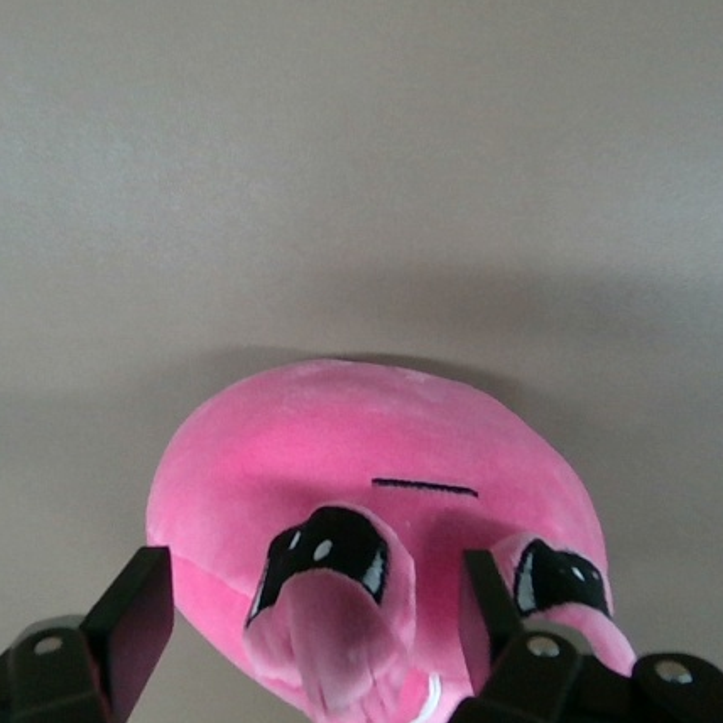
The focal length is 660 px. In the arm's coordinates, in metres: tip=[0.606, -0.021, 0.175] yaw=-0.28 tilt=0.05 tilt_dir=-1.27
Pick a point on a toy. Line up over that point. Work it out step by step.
Toy: at (367, 446)
Where the gripper would land: (313, 599)
Offset right in the picture ≈ 0.016 m
Offset up in the picture ≈ 0.024 m
Picture right, in the arm's axes = (cos(yaw), sin(yaw)) = (cos(-0.28), sin(-0.28)) = (0.961, -0.276)
Picture up, in the arm's axes = (-sin(yaw), cos(yaw)) = (0.276, 0.961)
Move = offset right * picture right + offset up * picture up = 0.016 * (0.961, -0.276) + 0.024 * (0.276, 0.961) = (0.022, 0.019) m
Goal = tip + move = (0.606, -0.021) + (0.022, 0.019) = (0.628, -0.002) m
Length of the move = sqrt(0.022^2 + 0.019^2) = 0.029 m
Lined up already (within 0.02 m)? 0.029 >= 0.02, so no
